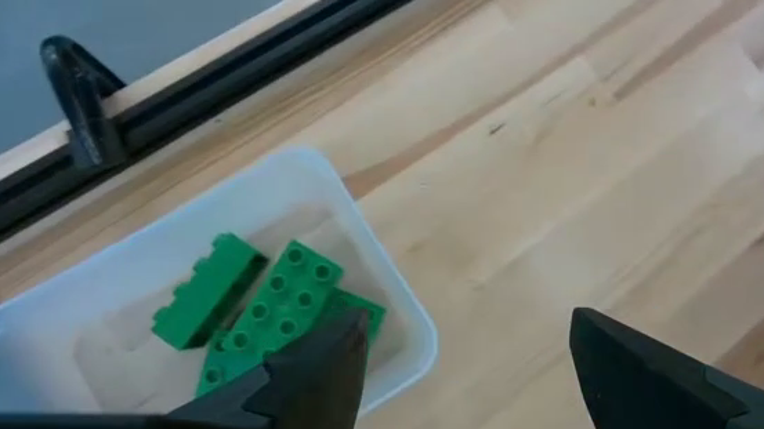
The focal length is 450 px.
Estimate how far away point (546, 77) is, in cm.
31.2
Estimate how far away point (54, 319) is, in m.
0.23
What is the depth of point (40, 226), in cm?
25.9
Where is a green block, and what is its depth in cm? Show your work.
Position in the image: (207, 295)
Edges: (169, 342), (247, 244)
Size in the image = sqrt((247 - 169)^2 + (342 - 244)^2) = 125 px
Physical size: about 6.3 cm
Distance = focal length * physical size / size in the image = 450 * 6.3 / 125 = 22.7 cm
